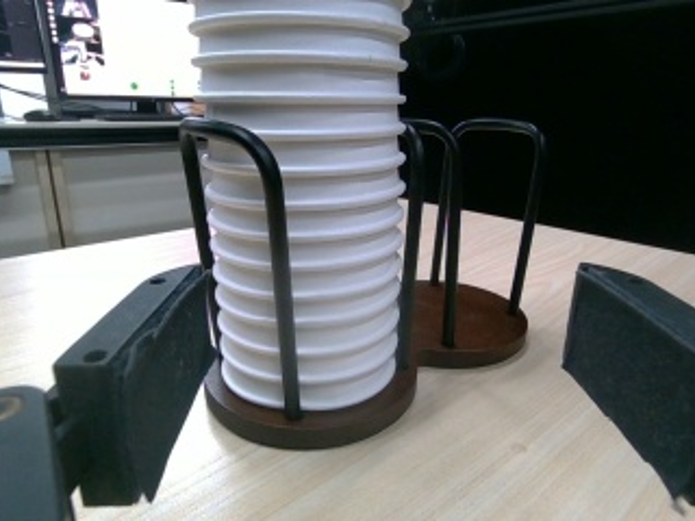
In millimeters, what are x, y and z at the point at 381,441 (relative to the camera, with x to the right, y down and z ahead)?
(15, 79, 204)

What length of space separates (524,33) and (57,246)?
4.319 feet

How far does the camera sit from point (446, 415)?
0.22 metres

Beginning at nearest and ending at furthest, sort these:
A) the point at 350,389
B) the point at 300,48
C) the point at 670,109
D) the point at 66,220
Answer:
the point at 300,48 < the point at 350,389 < the point at 670,109 < the point at 66,220

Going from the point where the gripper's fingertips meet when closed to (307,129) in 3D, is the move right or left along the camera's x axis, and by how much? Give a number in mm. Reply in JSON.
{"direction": "left", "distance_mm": 22}

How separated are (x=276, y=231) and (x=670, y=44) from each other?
0.81 metres

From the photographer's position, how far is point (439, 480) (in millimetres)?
184

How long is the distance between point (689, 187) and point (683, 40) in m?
0.22

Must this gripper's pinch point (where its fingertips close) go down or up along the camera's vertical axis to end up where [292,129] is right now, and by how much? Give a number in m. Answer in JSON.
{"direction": "up", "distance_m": 0.053}

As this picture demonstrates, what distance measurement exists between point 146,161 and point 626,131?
50.29 inches

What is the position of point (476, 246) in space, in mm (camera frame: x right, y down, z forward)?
(132, -14, 483)

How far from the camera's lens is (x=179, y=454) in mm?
193

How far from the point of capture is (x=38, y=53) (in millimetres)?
1476

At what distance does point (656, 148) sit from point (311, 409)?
0.77 metres

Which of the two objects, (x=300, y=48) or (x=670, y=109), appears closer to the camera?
(x=300, y=48)

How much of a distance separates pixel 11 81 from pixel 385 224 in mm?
1822

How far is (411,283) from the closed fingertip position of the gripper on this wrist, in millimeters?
116

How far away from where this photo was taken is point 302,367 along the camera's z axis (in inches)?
7.72

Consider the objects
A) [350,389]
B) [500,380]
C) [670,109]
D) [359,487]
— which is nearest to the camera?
[359,487]

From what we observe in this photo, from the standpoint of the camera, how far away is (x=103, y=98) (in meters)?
1.60

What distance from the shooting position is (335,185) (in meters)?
0.17

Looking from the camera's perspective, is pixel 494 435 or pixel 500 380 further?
pixel 500 380

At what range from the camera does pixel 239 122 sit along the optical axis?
168mm

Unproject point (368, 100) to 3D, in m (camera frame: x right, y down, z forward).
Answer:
(0.007, -0.057, 0.169)

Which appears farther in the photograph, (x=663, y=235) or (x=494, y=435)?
(x=663, y=235)

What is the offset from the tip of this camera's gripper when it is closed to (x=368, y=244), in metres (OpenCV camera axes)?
(0.000, -0.014, 0.077)

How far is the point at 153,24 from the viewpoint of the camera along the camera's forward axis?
1635 millimetres
